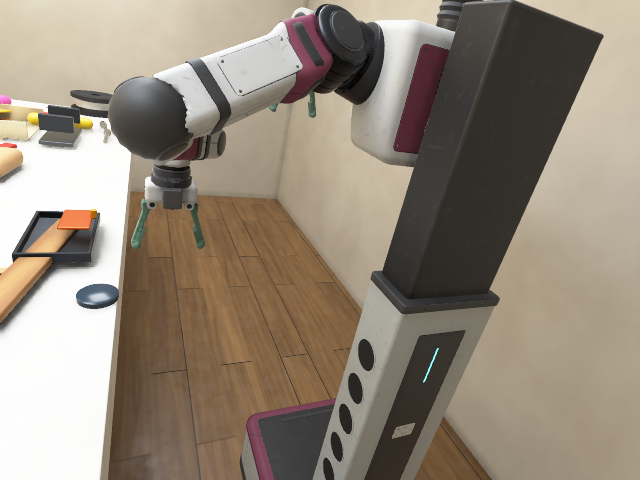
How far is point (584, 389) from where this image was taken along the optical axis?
106.0cm

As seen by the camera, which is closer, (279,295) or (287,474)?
(287,474)

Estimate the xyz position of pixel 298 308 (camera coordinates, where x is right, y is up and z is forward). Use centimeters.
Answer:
(-11.4, -36.2, 202.5)

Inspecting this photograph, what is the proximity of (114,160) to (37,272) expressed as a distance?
773mm

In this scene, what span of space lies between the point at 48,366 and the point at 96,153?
1.043 meters

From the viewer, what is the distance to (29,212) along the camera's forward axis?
881mm

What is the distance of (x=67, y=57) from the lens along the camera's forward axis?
2.466 metres

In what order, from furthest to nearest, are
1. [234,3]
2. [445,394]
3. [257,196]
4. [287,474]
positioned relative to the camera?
[257,196] > [234,3] > [287,474] > [445,394]

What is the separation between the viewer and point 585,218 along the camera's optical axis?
1.060 meters

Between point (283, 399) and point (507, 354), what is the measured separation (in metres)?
0.822

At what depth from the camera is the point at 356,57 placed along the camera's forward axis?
54.2 centimetres

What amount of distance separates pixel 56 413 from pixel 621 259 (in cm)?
121.5

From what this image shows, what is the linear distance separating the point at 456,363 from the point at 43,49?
2.973 meters

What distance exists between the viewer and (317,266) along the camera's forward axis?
2.484 meters

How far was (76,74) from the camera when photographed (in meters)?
2.523

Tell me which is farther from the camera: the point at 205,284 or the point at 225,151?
the point at 225,151

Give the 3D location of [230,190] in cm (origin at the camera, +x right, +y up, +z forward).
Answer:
(-76.6, 42.4, 328.2)

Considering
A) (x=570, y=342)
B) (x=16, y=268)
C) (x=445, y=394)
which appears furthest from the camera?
(x=570, y=342)

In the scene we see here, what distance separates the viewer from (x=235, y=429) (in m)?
1.316

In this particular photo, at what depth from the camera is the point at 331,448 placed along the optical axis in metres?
0.797

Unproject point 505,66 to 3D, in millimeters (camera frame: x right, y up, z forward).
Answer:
(225, 211, 466)

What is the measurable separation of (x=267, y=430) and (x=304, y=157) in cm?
217.3

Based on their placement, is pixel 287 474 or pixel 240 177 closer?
pixel 287 474
